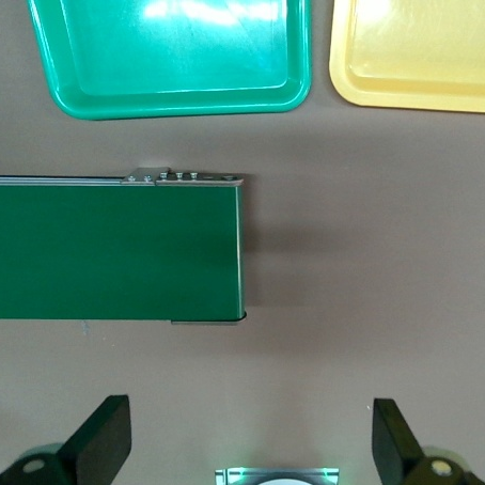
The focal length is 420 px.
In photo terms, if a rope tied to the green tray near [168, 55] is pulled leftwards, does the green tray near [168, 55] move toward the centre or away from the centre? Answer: Away from the centre
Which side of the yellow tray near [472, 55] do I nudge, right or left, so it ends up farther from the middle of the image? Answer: Left
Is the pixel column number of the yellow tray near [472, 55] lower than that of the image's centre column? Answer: No
